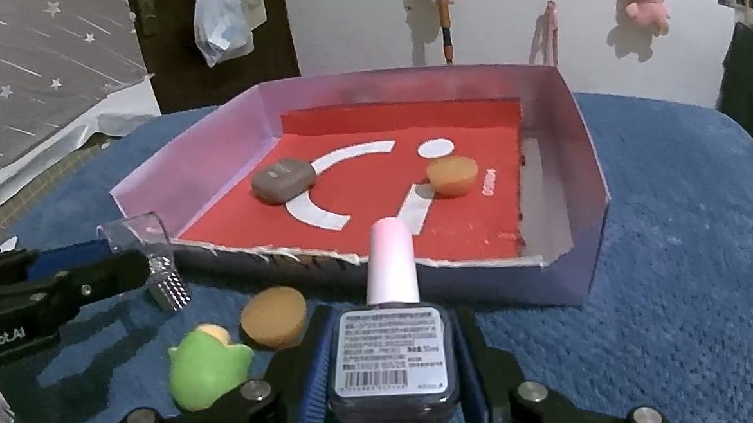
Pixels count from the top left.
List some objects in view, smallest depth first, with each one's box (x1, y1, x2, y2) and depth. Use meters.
1. green plush toy: [169, 324, 253, 411], 0.159 m
2. brown round cookie: [240, 287, 307, 349], 0.198 m
3. purple cardboard box: [112, 66, 610, 305], 0.267 m
4. brown round cookie: [427, 156, 478, 197], 0.281 m

